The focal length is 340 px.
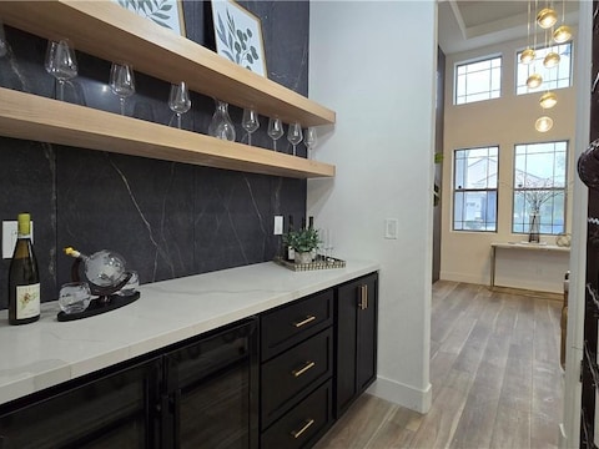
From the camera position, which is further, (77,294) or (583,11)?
(583,11)

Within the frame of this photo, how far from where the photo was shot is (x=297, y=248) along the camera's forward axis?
2151 millimetres

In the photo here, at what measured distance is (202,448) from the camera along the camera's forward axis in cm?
118

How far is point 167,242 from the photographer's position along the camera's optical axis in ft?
5.74

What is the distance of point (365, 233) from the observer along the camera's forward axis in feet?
7.88

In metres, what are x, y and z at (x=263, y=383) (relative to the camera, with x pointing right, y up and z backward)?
(-0.15, -0.67, -1.41)

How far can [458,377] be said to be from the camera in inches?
102

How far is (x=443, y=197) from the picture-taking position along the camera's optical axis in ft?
20.7

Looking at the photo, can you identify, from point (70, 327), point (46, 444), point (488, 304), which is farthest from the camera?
point (488, 304)

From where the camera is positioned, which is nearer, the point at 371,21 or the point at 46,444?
the point at 46,444

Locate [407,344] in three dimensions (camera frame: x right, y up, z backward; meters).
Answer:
(0.72, -0.80, -2.22)

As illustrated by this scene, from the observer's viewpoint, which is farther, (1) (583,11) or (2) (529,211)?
(2) (529,211)

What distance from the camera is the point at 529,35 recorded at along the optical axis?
551 cm

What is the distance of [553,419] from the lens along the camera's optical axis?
204cm

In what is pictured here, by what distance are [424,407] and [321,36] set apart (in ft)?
9.05

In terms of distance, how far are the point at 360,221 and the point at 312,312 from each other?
0.94 meters

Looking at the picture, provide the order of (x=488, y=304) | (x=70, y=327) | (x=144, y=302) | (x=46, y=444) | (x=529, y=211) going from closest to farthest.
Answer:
1. (x=46, y=444)
2. (x=70, y=327)
3. (x=144, y=302)
4. (x=488, y=304)
5. (x=529, y=211)

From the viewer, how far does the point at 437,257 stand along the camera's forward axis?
20.2ft

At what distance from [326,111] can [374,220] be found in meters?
0.84

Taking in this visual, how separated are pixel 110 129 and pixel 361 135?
5.43 ft

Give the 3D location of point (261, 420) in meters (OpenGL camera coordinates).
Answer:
(-0.16, -0.82, -1.41)

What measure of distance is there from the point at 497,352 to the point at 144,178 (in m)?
3.23

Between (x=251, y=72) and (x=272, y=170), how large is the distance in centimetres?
59
